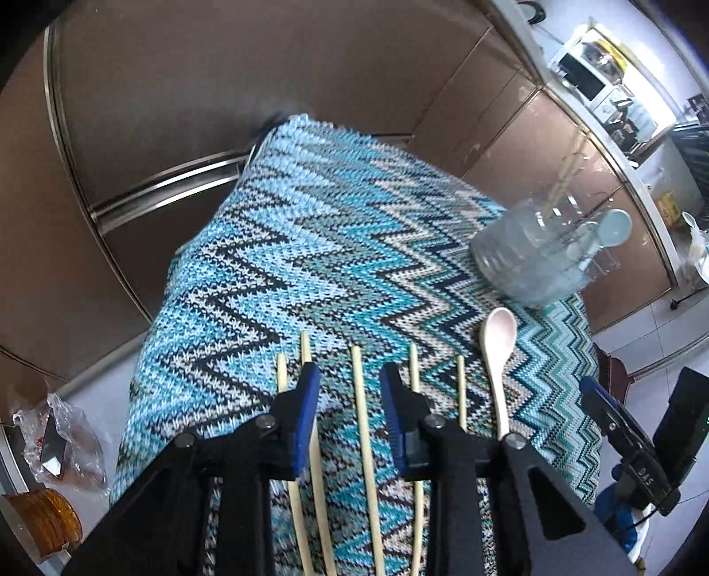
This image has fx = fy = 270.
1. Looking at this photo, what's the depth of point (181, 317)?
144 millimeters
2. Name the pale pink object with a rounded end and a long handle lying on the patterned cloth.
It is a spoon.
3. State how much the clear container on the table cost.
I can't tell what the clear container cost from the photo.
4. Please determine whether point (270, 361) is closer to the camera than the pale pink spoon at (499, 350). Reply YES or NO.
YES
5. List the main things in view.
Zigzag cloth, thin pale sticks, pink spoon, clear container with utensils, black gripper fingers, brown cabinets, clear plastic bag
6. which is nearer, point (328, 412) or the zigzag cloth at (310, 248)
Point (328, 412)
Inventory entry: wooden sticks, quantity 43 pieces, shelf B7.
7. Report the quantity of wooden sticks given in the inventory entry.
The entry lists 43 pieces of wooden sticks.
